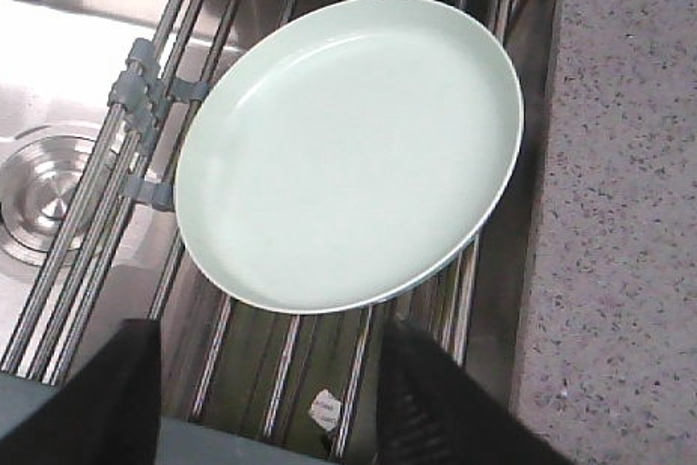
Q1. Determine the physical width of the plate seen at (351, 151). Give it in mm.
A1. 178 mm

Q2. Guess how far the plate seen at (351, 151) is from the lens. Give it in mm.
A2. 376 mm

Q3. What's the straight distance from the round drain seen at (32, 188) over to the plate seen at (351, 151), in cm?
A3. 27.8 cm

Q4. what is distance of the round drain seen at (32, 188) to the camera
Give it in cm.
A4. 54.7 cm

